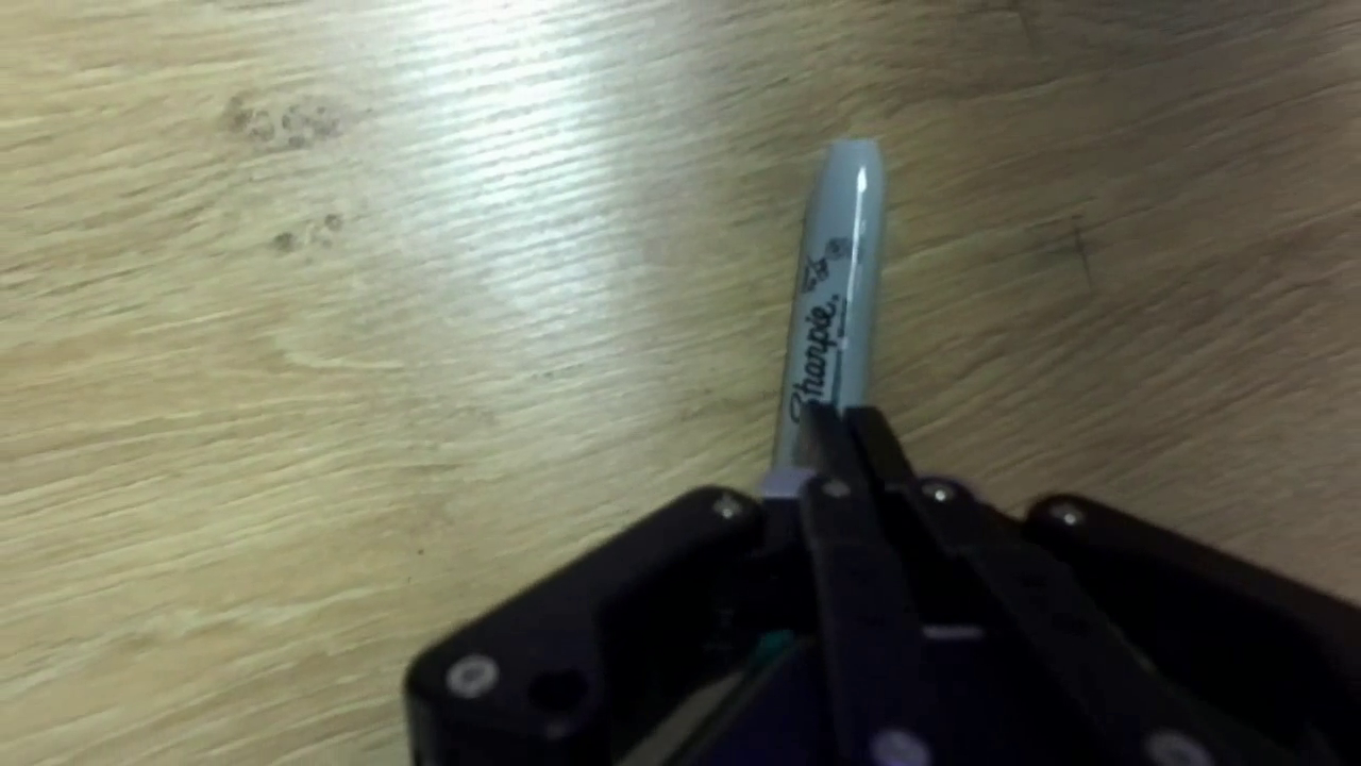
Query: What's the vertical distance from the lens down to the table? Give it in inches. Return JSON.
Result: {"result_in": 7.5}
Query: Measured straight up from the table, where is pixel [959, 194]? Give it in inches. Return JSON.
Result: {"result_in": 0.0}
